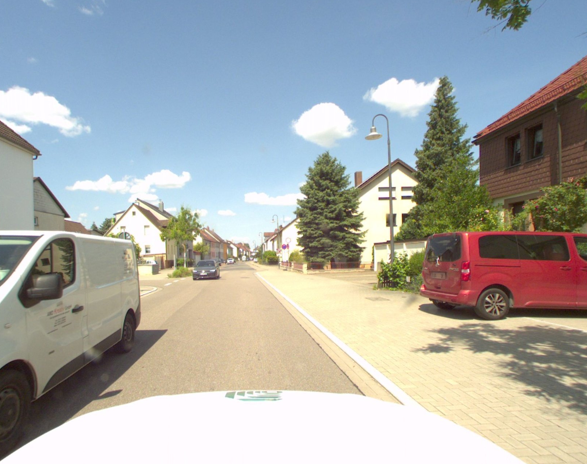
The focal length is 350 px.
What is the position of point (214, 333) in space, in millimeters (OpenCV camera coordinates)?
(-1659, 2064, 7030)

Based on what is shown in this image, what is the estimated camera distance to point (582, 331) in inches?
264

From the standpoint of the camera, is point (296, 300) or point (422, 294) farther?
point (296, 300)

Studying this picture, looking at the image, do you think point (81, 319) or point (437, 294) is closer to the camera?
point (81, 319)

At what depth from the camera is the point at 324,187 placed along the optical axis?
32087mm

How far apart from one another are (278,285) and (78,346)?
15.9m

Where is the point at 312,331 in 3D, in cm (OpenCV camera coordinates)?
(36, 208, 746)

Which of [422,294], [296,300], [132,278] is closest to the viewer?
[132,278]

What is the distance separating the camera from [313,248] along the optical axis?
32276mm

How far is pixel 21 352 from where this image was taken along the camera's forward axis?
2753 mm

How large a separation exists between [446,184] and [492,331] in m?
9.18

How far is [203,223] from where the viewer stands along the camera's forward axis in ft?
114

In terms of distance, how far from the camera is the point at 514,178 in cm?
1434

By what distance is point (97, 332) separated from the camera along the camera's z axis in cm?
423

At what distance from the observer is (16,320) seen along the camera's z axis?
2.72 metres

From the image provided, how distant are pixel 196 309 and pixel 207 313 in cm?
109

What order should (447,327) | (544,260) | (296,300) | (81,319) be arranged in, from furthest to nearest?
(296,300) → (544,260) → (447,327) → (81,319)

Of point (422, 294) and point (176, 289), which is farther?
point (176, 289)

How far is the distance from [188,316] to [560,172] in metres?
12.2

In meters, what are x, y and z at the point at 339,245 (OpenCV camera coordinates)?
(3.80, 1.21, 31.27)

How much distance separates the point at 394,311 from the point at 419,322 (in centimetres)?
149

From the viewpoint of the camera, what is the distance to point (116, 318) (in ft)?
16.1

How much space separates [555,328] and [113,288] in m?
7.75
